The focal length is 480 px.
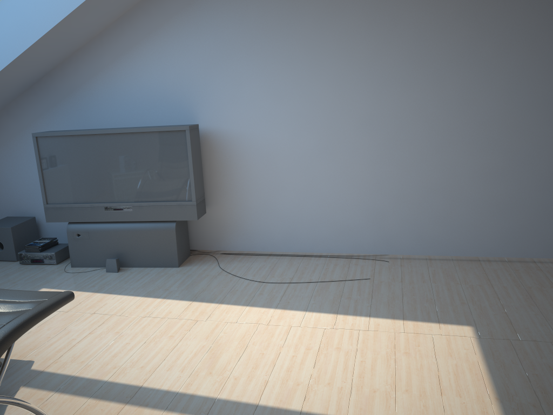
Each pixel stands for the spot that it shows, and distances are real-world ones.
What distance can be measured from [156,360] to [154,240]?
76.5 inches

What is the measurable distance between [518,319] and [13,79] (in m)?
5.24

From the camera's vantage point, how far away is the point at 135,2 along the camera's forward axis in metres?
4.90

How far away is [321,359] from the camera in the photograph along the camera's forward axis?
311 centimetres

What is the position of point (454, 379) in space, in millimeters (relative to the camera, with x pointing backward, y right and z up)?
(-2819, 1047, -1009)

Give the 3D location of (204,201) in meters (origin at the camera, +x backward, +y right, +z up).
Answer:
(-5.14, -0.77, 0.06)

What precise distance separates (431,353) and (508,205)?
211cm

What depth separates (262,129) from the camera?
16.2 feet

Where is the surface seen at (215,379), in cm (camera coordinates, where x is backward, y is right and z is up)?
(-294, -38, -106)

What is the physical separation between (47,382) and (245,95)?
3132mm

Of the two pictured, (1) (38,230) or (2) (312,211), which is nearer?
(2) (312,211)

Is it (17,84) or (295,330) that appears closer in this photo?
(295,330)

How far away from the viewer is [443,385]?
2.76 meters

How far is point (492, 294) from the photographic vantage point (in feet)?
12.9

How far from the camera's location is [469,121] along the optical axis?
4.46 meters

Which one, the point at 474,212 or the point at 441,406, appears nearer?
the point at 441,406

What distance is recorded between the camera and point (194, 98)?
502cm

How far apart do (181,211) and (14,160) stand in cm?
238

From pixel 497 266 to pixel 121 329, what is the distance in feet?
11.2

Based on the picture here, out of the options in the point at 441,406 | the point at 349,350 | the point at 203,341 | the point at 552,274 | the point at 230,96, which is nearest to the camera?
the point at 441,406

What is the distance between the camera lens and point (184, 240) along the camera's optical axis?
17.0ft

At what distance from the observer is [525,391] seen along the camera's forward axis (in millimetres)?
2669

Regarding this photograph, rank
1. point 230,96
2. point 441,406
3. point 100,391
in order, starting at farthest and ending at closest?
1. point 230,96
2. point 100,391
3. point 441,406
